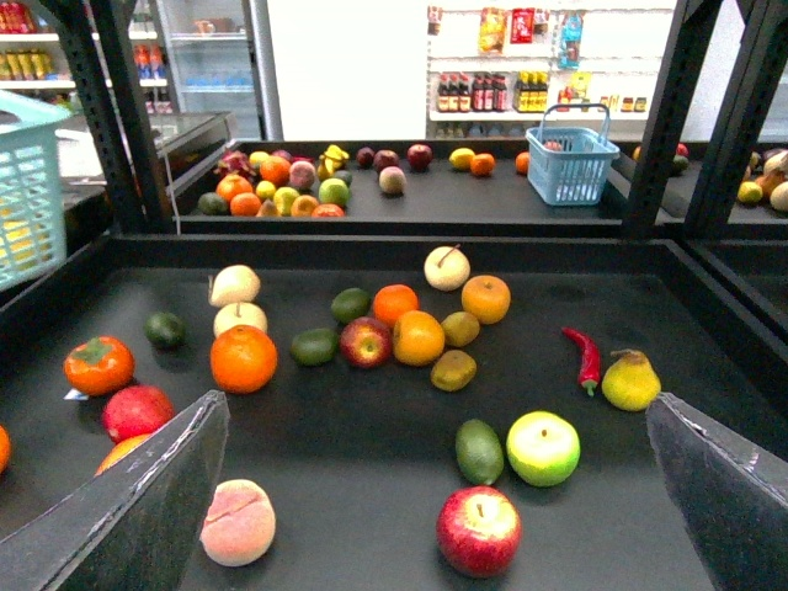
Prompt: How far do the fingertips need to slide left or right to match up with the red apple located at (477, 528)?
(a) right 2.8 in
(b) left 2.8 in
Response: a

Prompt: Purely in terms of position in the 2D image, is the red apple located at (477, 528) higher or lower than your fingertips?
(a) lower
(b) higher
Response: a

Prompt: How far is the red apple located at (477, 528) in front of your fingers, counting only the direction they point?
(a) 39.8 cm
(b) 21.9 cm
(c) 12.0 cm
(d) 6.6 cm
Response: b

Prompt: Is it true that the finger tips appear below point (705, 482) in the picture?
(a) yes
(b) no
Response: b

